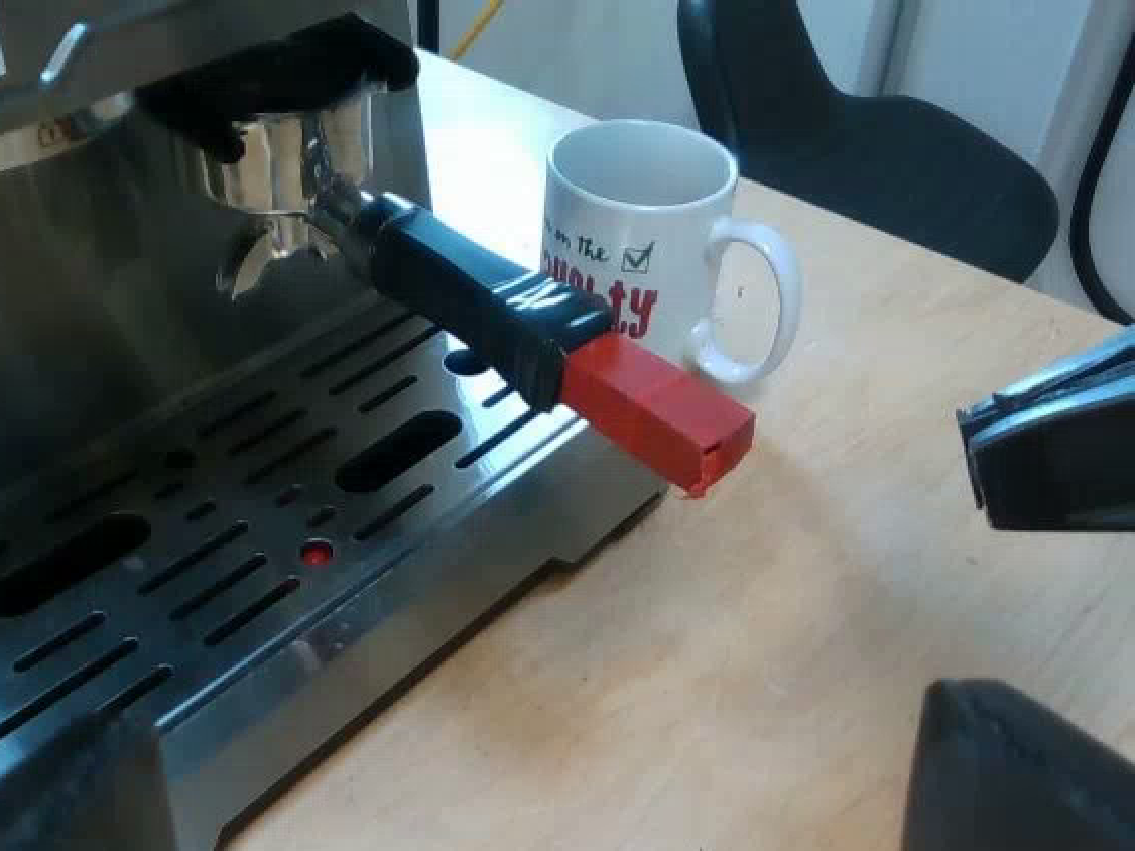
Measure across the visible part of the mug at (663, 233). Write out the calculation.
True size ≈ 11.9 cm
Opposite edges: (547, 168), (798, 310)
Apparent size = √((798 - 547)² + (310 - 168)²) = 288 px
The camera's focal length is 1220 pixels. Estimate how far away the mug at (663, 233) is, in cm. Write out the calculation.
Depth = focal length × true size / apparent size = 1220 × 11.9 / 288 = 50.4 cm
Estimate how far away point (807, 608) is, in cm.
46.0
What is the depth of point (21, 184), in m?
0.355
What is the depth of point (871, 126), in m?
1.154
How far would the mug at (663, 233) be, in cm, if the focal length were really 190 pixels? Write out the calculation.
Depth = focal length × true size / apparent size = 190 × 11.9 / 288 = 7.9 cm
